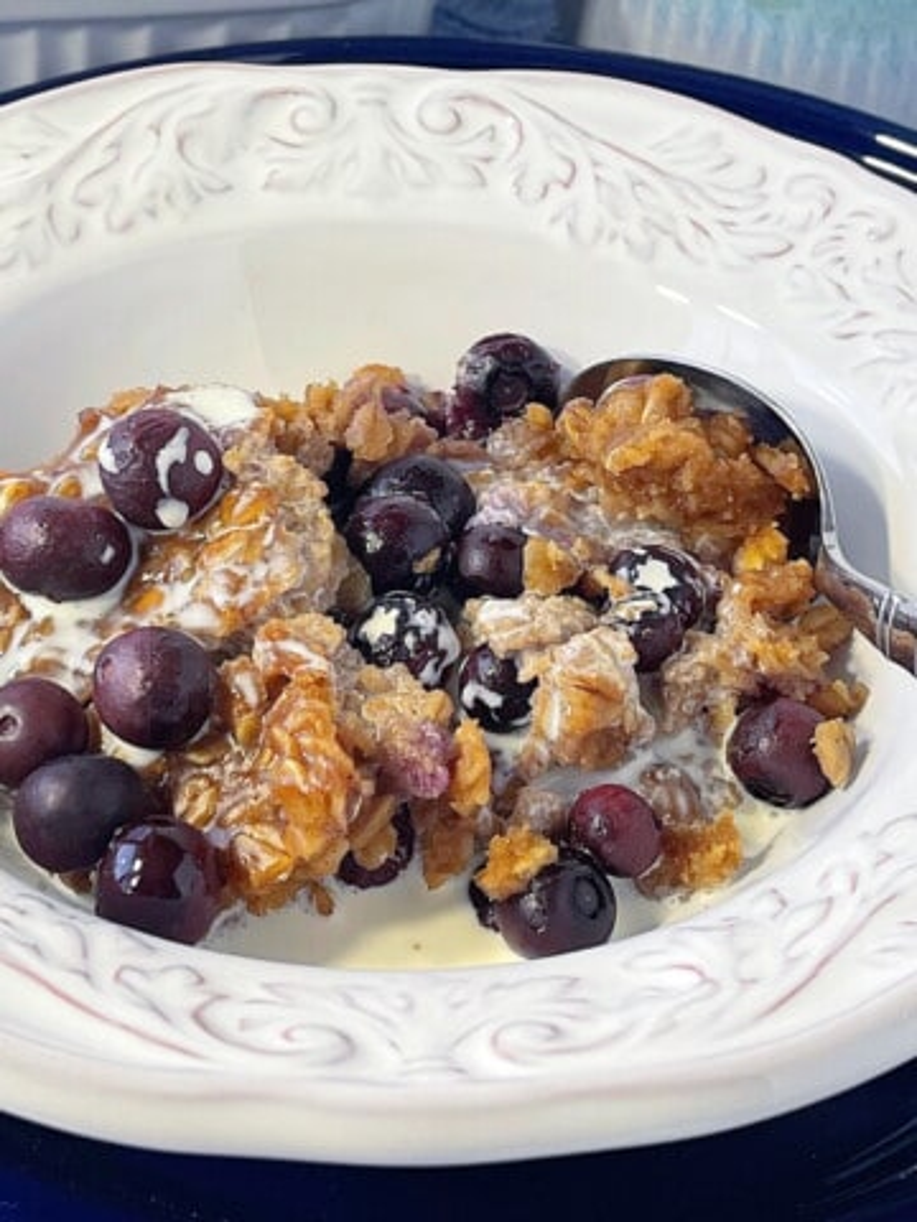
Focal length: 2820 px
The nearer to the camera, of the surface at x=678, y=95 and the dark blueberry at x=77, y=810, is the dark blueberry at x=77, y=810.
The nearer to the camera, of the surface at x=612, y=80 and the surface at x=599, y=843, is the surface at x=599, y=843.
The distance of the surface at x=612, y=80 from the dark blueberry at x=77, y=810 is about 134 mm.
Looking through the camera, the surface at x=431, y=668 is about 297 mm away.
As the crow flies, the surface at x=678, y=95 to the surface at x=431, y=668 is 101 mm.
